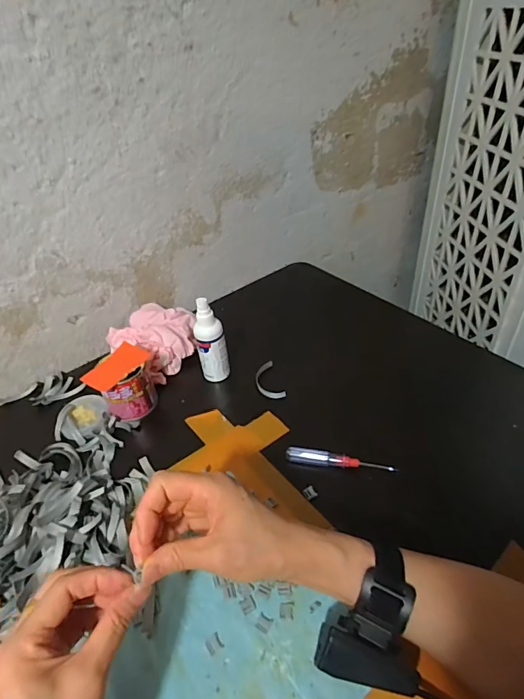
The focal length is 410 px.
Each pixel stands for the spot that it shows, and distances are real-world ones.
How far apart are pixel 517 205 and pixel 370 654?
2.065 feet

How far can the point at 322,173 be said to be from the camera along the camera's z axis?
779 millimetres

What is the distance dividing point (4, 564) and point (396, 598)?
0.344 meters

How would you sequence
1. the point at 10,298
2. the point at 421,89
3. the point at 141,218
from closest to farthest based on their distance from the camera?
the point at 10,298 → the point at 141,218 → the point at 421,89

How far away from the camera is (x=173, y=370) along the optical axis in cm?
60.7

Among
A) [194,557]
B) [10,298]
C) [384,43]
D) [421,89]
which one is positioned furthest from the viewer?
[421,89]

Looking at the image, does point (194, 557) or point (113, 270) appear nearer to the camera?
point (194, 557)

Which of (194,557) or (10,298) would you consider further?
(10,298)

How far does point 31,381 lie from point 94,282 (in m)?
0.174

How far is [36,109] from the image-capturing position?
46.0 centimetres

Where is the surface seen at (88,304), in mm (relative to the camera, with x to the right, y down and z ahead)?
(-259, -67, 613)

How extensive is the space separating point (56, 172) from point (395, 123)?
0.665 m

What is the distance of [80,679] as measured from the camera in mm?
247

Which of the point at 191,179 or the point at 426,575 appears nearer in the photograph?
the point at 426,575

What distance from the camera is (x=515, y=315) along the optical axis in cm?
67.5

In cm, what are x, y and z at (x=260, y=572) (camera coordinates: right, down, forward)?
(-0.1, 15.6, 29.2)

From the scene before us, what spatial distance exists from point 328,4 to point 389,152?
0.318 metres

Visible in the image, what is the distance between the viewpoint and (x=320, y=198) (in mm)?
821

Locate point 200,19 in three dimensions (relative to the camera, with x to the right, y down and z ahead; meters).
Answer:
(-0.080, -0.427, 0.523)

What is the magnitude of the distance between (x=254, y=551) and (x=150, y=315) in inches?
17.48

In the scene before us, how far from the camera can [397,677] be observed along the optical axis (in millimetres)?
302

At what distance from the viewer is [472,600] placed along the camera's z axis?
11.45 inches

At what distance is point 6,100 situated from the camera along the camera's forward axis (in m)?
0.440
